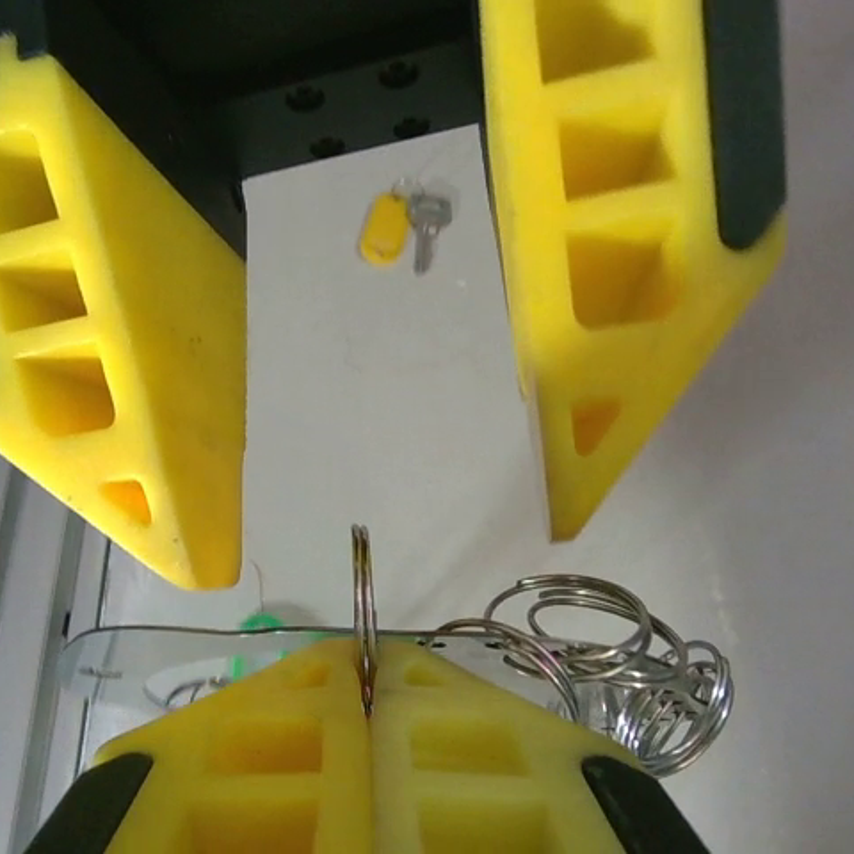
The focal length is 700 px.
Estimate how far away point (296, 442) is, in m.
0.324
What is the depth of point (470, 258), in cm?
36.9
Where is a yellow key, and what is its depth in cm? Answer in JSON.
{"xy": [383, 241], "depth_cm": 36.9}
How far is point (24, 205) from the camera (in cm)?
8.3
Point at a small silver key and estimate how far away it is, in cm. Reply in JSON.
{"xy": [429, 212], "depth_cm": 38.2}
